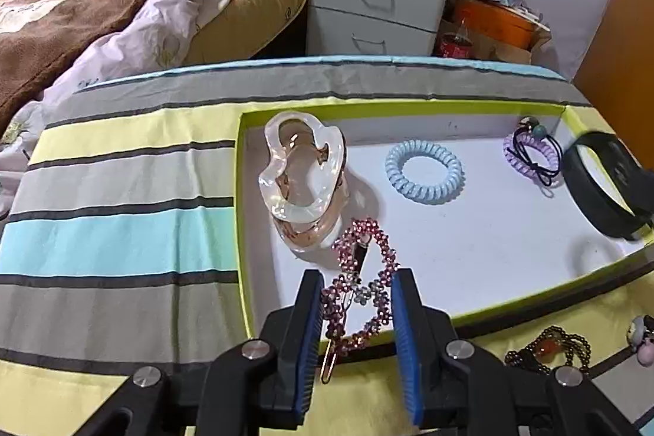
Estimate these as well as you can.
Which side should I shove the orange box at (486, 18) from, left or right, so it slides out of the frame across the more distant side edge?
(A) right (B) left
(A) right

In standard image coordinates, is the x value of the orange box at (486, 18) greater than half the image width?
(A) yes (B) no
(A) yes

